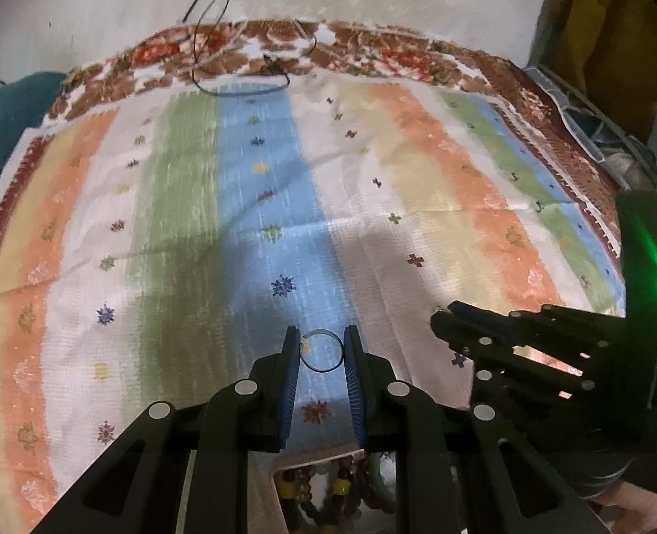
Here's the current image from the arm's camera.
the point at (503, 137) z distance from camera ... 0.53 m.
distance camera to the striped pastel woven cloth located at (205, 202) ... 0.30 m.
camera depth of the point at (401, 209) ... 0.33 m.
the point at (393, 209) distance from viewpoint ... 0.33 m.
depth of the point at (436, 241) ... 0.31 m.
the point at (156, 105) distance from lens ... 0.40 m.
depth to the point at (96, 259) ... 0.24 m.
